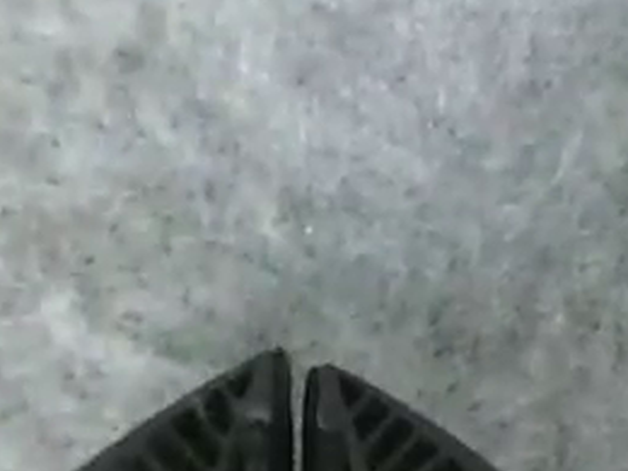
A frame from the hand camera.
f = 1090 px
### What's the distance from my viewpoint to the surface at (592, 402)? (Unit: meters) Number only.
0.134

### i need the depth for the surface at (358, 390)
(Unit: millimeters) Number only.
117

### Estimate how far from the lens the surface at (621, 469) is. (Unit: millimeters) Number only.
134

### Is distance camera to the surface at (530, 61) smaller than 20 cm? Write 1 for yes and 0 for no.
1

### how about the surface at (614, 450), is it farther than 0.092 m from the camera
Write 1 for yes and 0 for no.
1

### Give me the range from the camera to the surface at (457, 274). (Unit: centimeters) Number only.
13.1

